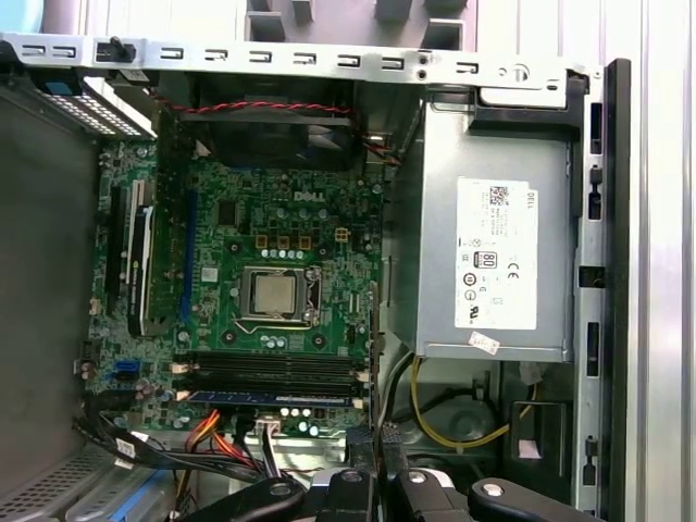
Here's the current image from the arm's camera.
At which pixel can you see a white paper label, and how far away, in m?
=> <496, 255>, 0.22 m
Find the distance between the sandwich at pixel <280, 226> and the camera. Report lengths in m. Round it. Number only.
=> Not in frame.
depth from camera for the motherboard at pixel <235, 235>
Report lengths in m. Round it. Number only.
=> 0.37
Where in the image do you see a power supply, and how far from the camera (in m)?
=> <440, 216>, 0.23 m
